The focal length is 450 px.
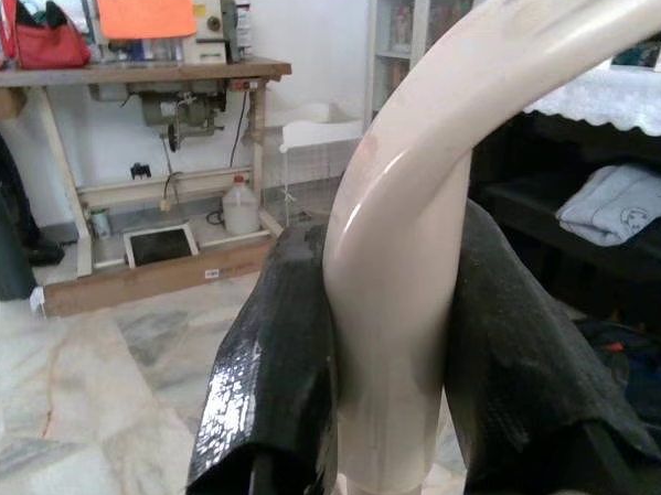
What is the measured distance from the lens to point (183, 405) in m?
1.07

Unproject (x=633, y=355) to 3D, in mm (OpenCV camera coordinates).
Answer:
(576, 205, 847)

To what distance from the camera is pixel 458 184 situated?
0.206 feet

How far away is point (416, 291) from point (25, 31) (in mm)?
1546

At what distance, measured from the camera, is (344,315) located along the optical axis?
0.224 feet

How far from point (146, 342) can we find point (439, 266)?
1356 mm

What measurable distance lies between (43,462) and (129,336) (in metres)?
0.41

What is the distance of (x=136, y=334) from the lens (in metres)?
1.30

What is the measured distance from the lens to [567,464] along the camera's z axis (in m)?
0.08

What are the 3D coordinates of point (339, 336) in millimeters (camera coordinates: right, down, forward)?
(1, 14, 71)

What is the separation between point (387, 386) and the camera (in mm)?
74

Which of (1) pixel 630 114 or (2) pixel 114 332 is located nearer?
(1) pixel 630 114

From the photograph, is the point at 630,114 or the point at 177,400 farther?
the point at 177,400

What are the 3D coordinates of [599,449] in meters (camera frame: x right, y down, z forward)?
(0.047, 0.036, 0.079)

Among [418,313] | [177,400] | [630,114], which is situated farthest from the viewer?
[177,400]

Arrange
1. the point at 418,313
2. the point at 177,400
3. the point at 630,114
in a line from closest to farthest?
the point at 418,313, the point at 630,114, the point at 177,400

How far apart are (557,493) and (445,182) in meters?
0.06

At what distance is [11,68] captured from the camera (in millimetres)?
1210

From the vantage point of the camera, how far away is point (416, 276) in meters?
0.06

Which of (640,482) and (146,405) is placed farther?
(146,405)

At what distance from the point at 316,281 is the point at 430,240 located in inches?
0.79

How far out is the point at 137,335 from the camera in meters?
1.30

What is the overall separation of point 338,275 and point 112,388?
1.24 meters
